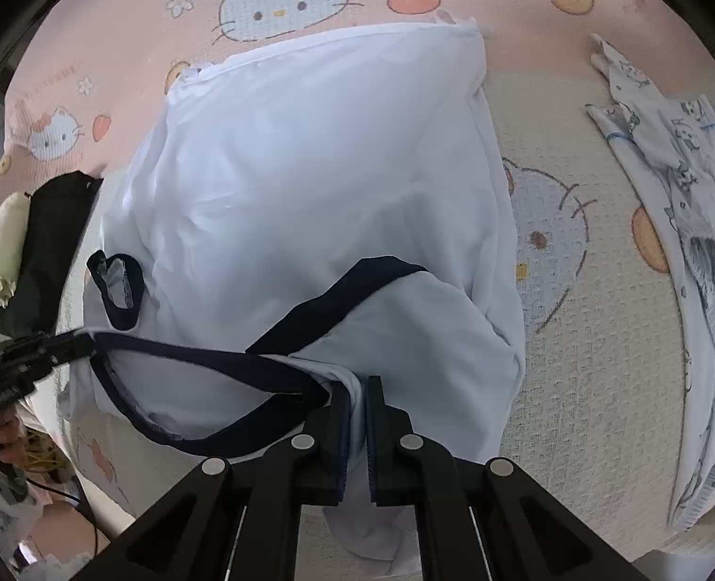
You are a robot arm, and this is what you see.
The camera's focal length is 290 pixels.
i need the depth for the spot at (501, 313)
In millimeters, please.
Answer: 155 mm
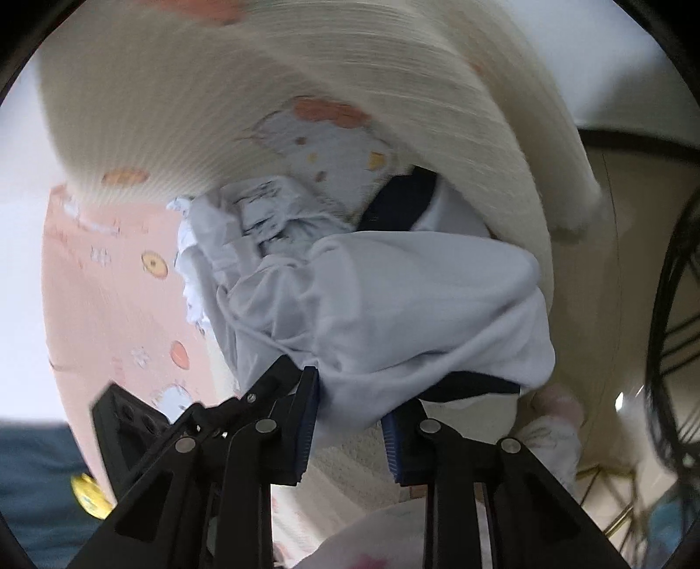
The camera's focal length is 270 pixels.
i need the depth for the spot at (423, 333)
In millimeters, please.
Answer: 99 mm
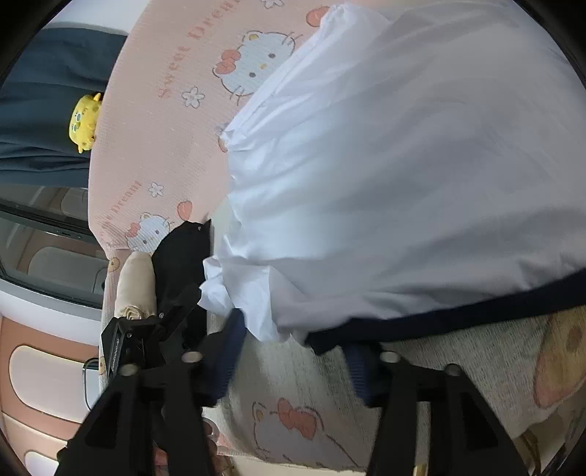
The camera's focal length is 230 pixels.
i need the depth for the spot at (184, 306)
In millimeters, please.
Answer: 169 mm
